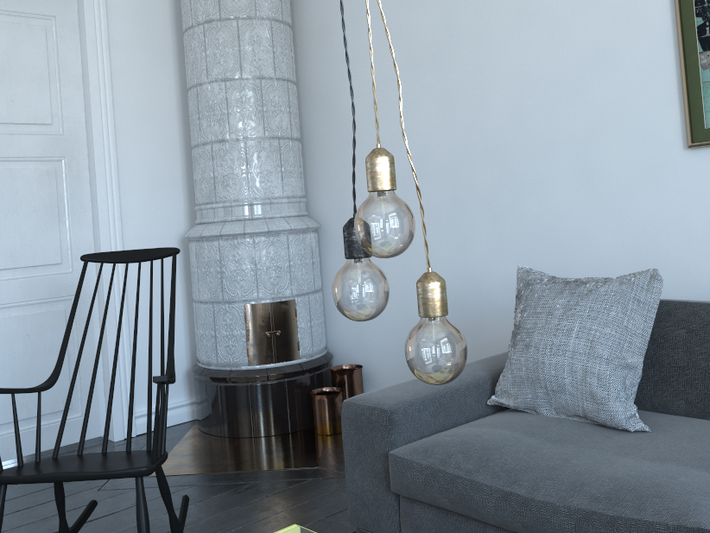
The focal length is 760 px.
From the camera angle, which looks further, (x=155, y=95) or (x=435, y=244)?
(x=155, y=95)

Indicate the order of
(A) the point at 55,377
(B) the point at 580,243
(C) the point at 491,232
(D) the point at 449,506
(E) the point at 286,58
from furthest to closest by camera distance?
(E) the point at 286,58 > (C) the point at 491,232 > (B) the point at 580,243 > (A) the point at 55,377 > (D) the point at 449,506

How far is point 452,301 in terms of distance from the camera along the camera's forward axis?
3626 mm

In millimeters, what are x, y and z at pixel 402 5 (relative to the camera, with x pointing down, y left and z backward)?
(-1280, -233, -3650)

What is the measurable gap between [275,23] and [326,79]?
1.36 ft

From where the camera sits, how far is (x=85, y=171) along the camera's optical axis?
394 cm

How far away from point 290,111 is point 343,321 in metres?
1.18

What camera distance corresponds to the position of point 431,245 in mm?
3681

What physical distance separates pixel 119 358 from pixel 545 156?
93.8 inches

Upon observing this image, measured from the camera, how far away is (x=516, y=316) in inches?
104

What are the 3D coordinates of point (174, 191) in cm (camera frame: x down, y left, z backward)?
(-42, 102, -424)

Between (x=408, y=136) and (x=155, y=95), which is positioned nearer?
(x=408, y=136)

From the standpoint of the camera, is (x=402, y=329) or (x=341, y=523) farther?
(x=402, y=329)

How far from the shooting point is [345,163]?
4064 millimetres

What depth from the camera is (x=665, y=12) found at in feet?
8.98

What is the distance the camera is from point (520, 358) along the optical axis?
99.1 inches

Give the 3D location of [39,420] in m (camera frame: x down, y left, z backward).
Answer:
(0.51, 1.05, -2.54)

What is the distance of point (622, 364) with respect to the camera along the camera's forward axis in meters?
2.33

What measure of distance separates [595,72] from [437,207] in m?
0.99

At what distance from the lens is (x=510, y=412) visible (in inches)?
102

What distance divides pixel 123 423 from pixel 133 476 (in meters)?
1.90

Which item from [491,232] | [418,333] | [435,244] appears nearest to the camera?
[418,333]

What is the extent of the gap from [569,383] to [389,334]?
165 cm
